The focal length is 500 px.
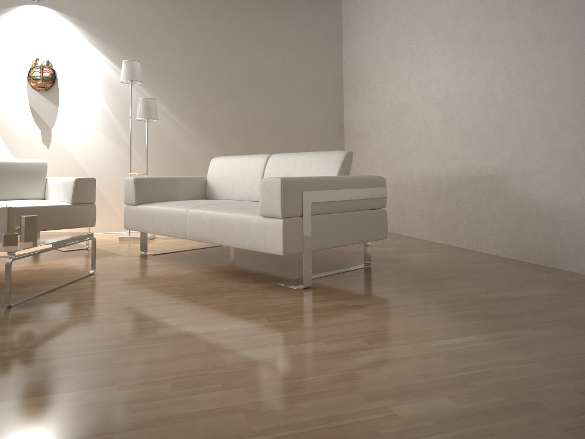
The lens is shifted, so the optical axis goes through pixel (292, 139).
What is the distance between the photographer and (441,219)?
13.7 feet

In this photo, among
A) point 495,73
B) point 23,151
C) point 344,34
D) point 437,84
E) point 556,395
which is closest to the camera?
point 556,395

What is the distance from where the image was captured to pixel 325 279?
2825 mm

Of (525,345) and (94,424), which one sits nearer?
(94,424)

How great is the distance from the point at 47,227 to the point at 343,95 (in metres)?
3.56

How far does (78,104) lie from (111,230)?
4.32 ft

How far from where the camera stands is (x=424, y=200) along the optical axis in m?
4.41

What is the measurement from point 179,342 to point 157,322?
11.1 inches

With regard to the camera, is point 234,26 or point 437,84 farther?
point 234,26

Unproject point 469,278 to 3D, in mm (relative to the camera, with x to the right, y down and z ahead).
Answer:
(990, 779, 2802)

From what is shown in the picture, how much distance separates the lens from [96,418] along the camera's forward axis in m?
1.24

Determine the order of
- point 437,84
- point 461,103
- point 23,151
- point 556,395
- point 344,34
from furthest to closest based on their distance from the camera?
1. point 344,34
2. point 23,151
3. point 437,84
4. point 461,103
5. point 556,395

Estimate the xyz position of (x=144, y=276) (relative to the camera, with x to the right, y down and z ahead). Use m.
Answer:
(-0.87, 0.81, 2.94)

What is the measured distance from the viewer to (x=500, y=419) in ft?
4.00

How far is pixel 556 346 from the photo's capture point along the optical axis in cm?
172

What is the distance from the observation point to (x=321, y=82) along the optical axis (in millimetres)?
5944

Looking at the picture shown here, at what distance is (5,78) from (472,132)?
4.32m

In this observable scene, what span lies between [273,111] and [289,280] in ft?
10.4

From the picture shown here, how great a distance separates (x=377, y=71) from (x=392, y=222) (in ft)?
5.12

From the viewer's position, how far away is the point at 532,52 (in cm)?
326

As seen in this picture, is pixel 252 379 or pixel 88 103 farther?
pixel 88 103

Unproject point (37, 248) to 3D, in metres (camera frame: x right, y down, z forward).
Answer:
(-1.27, 0.54, 2.49)

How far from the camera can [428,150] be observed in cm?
436
